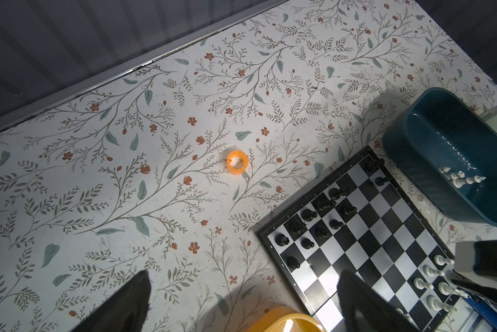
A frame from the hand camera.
Q1. To measure how far the white pawn at (430, 271) is from the gripper, holding the tape's zero end at the white pawn at (430, 271), which way would the tape run as seen from the camera, left or right?
a. right
b. left
A1. b

Q2. Would a rightward sideways sweep of the gripper, in the camera's view, be the direction that could clip the white pawn at (430, 271)?
a. no
b. yes
A2. b

